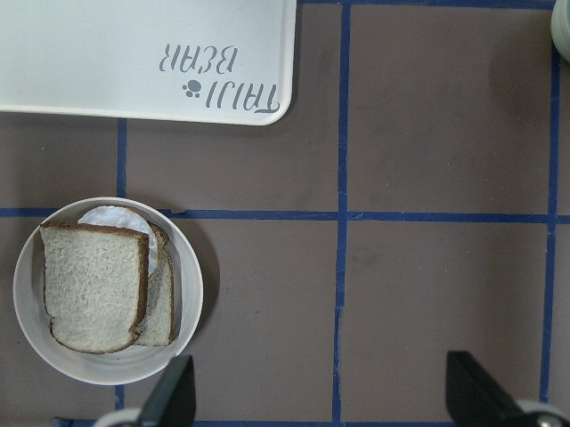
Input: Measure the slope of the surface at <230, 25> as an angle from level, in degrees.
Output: About 0°.
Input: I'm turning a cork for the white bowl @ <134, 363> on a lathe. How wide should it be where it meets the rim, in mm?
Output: About 192 millimetres.
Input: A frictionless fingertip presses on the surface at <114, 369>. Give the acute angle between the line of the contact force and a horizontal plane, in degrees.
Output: About 51°.
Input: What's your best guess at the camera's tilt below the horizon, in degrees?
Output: About 88°.
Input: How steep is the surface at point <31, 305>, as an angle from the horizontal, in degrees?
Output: About 55°.
